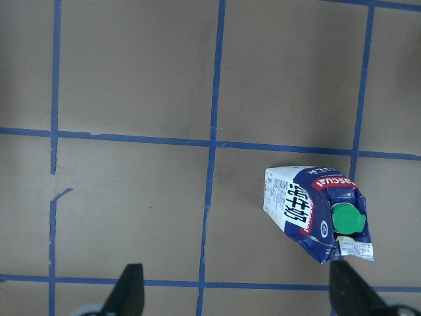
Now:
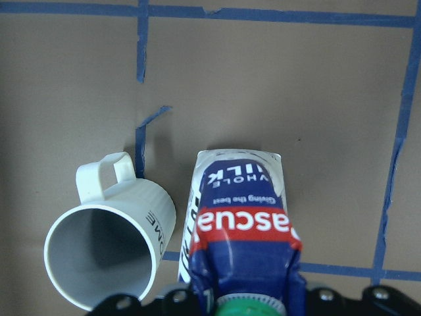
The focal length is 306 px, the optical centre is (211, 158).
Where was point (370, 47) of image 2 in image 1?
[186, 156]
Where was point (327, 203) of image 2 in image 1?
[169, 243]
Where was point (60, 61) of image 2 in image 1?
[0, 161]
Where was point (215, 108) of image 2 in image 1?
[99, 189]
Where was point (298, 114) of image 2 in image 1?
[149, 192]
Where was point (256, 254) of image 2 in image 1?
moved
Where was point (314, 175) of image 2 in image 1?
[160, 227]
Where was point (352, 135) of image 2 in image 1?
[181, 204]
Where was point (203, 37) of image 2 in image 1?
[91, 149]
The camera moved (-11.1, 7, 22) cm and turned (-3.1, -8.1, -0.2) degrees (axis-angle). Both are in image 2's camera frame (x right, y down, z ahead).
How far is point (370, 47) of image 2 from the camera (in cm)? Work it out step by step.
In image 1: (186, 156)
Lens distortion: small
Corrected for the turn = (186, 156) rotated by (3.1, 8.1, 0.2) degrees = (229, 139)
Disparity in x = 229 - 370 = -141 px
Pixels from centre = 229 - 211 = 18 px
Depth = (focal length * move right - pixels from centre * move ahead) / disparity = (306 * (-11.1) - 18 * 22) / (-141) = (-3396.6 - 396) / (-141) = -3792.6 / (-141) = 26.9 cm
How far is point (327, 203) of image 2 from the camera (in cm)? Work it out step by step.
In image 1: (169, 243)
Lens distortion: small
Corrected for the turn = (169, 243) rotated by (3.1, 8.1, 0.2) degrees = (213, 225)
Disparity in x = 213 - 327 = -114 px
Pixels from centre = 213 - 211 = 2 px
Depth = (focal length * move right - pixels from centre * move ahead) / disparity = (306 * (-11.1) - 2 * 22) / (-114) = (-3396.6 - 44) / (-114) = -3440.6 / (-114) = 30.2 cm
